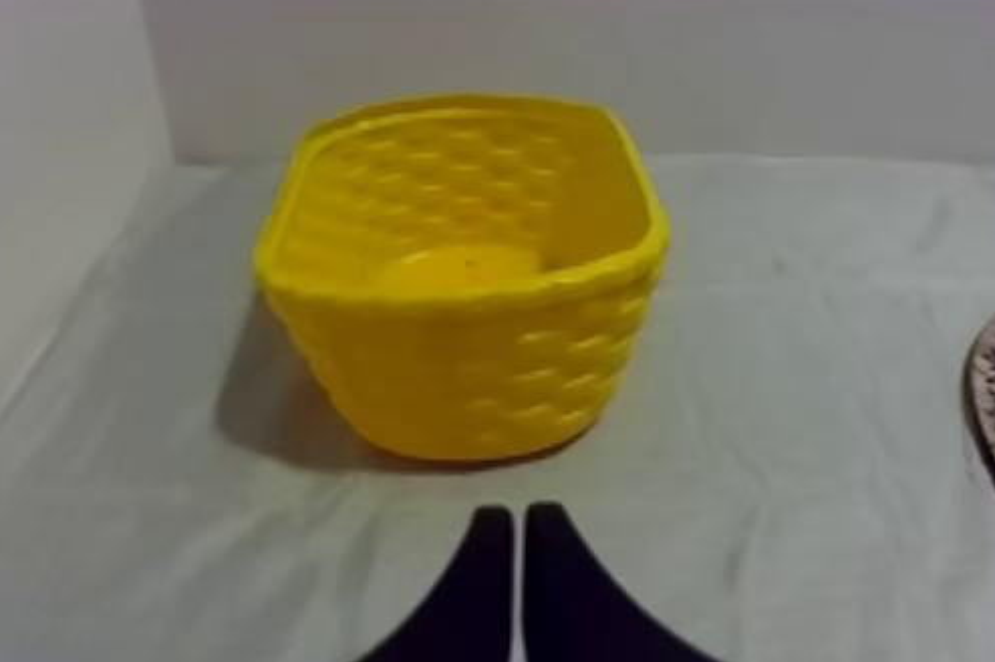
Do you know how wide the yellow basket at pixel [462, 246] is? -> 174mm
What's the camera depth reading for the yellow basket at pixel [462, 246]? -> 540mm
